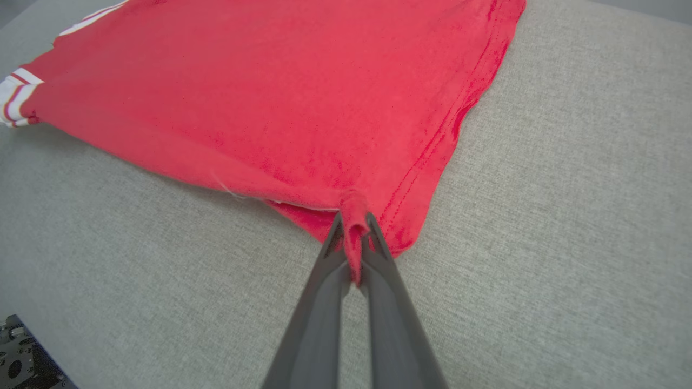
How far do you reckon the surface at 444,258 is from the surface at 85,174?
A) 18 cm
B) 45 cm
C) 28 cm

C

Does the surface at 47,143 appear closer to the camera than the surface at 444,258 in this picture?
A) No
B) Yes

A

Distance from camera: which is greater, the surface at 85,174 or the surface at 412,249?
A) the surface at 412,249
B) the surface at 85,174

B

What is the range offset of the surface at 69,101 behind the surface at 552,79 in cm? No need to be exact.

4 cm

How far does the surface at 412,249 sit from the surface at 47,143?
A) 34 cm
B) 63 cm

A

